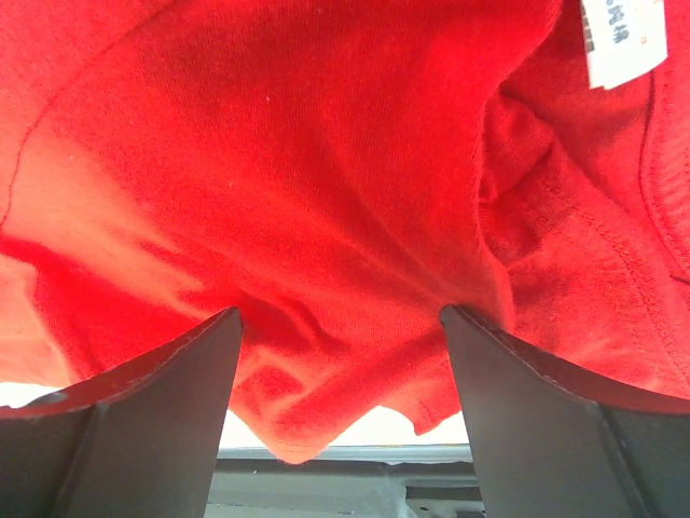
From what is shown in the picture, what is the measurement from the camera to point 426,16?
0.082 metres

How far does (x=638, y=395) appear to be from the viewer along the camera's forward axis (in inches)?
2.76

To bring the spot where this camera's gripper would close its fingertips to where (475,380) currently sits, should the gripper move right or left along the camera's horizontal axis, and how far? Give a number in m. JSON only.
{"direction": "right", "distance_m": 0.038}

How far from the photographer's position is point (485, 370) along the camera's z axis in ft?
0.357

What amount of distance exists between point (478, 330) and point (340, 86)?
0.240 feet

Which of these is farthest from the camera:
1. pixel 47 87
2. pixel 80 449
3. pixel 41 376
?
pixel 41 376

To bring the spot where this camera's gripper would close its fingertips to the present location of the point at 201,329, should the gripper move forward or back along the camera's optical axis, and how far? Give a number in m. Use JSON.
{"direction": "back", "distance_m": 0.030}

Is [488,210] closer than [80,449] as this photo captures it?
No

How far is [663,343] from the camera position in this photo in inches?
4.89

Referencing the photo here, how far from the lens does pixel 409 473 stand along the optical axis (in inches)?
10.19

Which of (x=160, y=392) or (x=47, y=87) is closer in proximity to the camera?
(x=160, y=392)

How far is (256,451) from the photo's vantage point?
0.292 meters

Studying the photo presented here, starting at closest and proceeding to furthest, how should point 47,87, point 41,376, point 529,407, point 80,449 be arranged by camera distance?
point 80,449 < point 529,407 < point 47,87 < point 41,376

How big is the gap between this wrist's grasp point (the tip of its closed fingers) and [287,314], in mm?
20

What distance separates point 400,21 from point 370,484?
279 millimetres

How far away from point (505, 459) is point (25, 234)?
0.170m

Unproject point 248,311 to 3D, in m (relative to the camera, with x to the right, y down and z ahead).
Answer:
(-0.035, 0.017, 0.153)

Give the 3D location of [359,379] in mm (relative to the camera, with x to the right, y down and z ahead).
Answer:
(5, 44, 162)

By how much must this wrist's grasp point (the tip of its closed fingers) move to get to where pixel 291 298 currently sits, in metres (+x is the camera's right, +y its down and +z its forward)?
(-0.017, -0.006, -0.006)

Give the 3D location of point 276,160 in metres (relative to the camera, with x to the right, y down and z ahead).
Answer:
(-0.018, -0.027, 0.109)

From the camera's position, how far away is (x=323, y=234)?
0.123 metres

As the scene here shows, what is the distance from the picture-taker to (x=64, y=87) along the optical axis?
10.5 centimetres

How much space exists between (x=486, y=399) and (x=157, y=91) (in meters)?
0.113

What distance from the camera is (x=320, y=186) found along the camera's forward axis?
0.112 meters

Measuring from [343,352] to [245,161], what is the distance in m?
0.078

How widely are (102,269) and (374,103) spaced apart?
0.394ft
